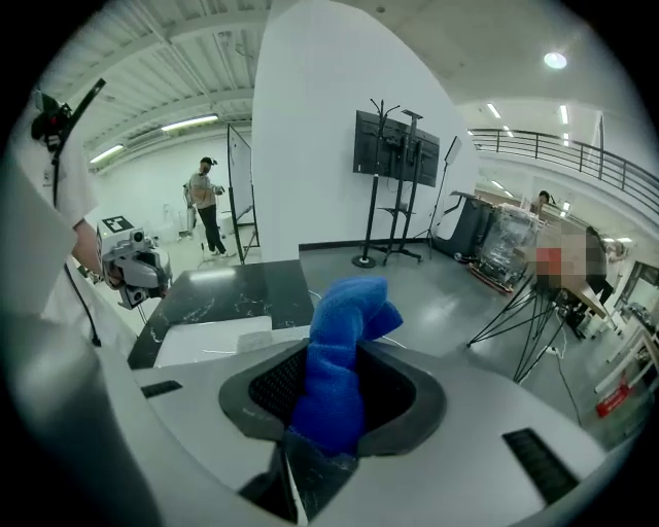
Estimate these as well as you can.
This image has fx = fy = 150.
What's the spatial distance between pixel 212,320 and pixel 416,254? Report lengths in feet. 6.9 ft
What's the spatial distance between pixel 415,340 and pixel 462,283? Report lengths in feet. 4.1 ft
What's the spatial distance between pixel 238,208 and pixel 457,310? Report lengths in feet. 7.7 ft
Which has more distance from the camera: pixel 238,208 or pixel 415,340? Pixel 238,208
What's the range from the camera to pixel 416,254? Report lengths in feet. 6.2 ft
Find the depth of pixel 462,283. Report lengths in feet. 5.2 ft
How far from the camera would you say pixel 457,310 is? Report lengths in feet. 4.0 ft
